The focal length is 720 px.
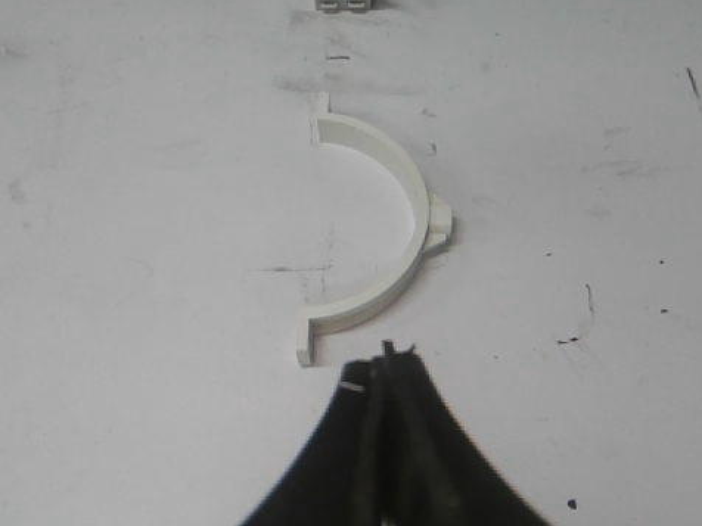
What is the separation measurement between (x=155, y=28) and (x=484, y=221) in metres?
0.238

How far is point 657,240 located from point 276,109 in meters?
0.220

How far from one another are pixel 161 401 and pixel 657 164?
28.5 cm

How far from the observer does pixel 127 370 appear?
13.65 inches

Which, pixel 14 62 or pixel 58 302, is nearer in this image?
pixel 58 302

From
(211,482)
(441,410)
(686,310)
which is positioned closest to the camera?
(441,410)

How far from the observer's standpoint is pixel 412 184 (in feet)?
1.218

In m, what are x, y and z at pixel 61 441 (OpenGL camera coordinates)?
(-0.127, -0.078, -0.333)

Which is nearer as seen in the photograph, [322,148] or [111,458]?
[111,458]

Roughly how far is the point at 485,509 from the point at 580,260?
312 millimetres

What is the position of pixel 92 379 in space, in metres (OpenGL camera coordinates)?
(-0.119, -0.053, -0.345)

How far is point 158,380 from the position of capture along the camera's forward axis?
34.4cm

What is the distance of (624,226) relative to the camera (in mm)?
375

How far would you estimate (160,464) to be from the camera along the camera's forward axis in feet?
1.070

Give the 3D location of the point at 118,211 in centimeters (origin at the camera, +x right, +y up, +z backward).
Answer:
(-12.3, 2.8, -38.8)

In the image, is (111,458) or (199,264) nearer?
(111,458)

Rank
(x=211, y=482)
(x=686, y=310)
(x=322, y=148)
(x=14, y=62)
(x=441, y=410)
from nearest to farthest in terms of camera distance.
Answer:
(x=441, y=410)
(x=211, y=482)
(x=686, y=310)
(x=322, y=148)
(x=14, y=62)

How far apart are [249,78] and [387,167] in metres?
0.104

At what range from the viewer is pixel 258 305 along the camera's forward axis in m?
0.361

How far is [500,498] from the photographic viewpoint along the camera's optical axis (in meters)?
0.075

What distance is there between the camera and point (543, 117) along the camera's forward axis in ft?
1.346

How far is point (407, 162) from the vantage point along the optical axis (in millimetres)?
373

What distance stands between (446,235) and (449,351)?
0.192ft
